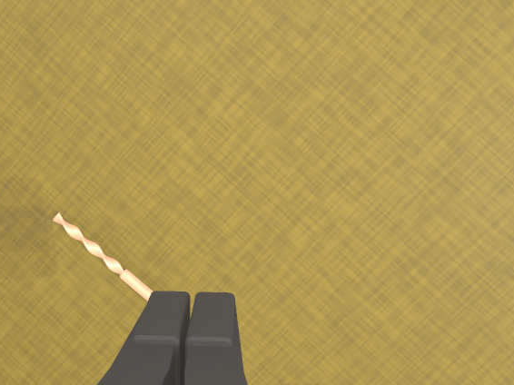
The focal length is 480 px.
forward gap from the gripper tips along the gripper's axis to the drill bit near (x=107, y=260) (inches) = 3
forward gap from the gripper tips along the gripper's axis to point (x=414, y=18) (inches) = 3
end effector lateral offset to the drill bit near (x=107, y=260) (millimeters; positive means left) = 42
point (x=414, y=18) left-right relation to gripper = right
